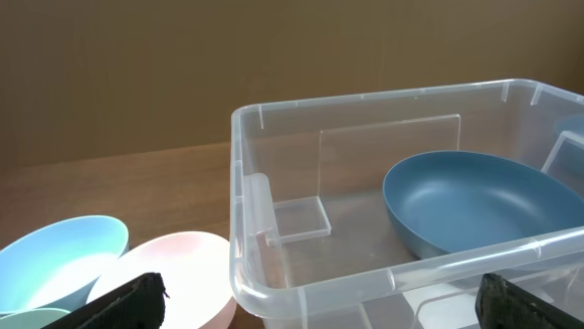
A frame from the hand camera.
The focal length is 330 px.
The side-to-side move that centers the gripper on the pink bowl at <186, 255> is 13.1 centimeters left.
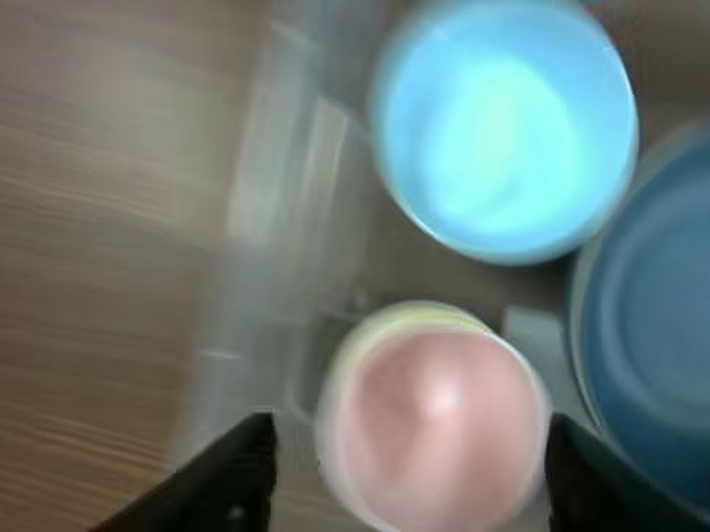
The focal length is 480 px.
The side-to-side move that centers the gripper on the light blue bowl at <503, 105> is 4.9 centimeters right.
